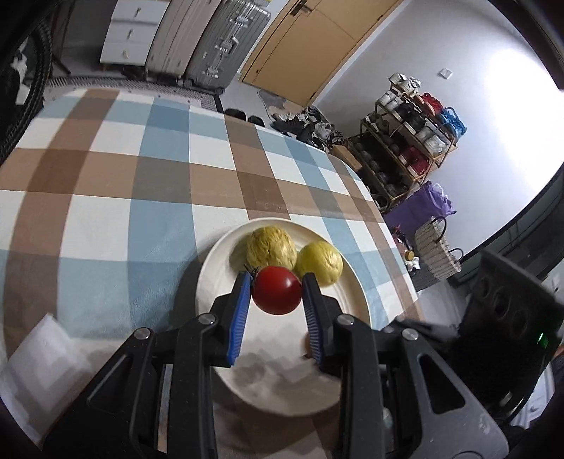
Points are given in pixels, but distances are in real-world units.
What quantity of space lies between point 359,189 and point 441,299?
235.3 cm

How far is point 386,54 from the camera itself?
5.558ft

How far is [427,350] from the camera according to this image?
2.00 inches

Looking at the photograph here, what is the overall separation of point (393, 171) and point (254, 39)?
1.57 m

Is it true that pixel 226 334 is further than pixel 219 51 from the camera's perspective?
No

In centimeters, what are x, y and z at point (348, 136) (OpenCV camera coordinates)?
(82.5, -98.5, 224.6)

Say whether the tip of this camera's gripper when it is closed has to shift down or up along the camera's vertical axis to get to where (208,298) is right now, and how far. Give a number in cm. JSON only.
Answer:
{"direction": "down", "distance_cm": 3.2}

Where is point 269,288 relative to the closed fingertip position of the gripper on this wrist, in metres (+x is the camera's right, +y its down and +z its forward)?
(-0.004, 0.002, -0.015)

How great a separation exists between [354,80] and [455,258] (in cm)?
223.2

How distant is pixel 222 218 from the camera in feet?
0.83

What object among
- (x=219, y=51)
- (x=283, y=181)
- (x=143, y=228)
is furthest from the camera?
(x=219, y=51)

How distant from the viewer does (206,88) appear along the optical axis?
1.46 metres

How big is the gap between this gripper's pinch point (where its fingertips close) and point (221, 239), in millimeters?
86

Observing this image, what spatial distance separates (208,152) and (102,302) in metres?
0.25

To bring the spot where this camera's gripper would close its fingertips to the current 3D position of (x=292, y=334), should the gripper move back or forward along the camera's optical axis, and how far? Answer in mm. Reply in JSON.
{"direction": "forward", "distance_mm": 79}

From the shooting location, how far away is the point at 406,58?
4.985 ft

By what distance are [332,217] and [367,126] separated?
1742 millimetres

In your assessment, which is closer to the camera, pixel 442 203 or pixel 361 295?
pixel 361 295

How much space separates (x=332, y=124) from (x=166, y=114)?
2265 mm

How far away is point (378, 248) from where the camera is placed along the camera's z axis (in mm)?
427

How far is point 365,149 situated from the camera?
1.78 metres

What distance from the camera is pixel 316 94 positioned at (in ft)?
8.03

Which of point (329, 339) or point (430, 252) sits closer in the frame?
point (329, 339)

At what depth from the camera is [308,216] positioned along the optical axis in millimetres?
349

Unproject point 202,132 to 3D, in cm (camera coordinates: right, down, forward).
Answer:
(-12.2, -14.8, 32.2)

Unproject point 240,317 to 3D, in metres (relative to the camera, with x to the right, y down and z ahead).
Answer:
(-0.015, 0.041, 0.086)

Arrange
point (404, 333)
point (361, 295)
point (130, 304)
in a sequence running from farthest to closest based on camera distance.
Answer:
point (361, 295) > point (130, 304) > point (404, 333)
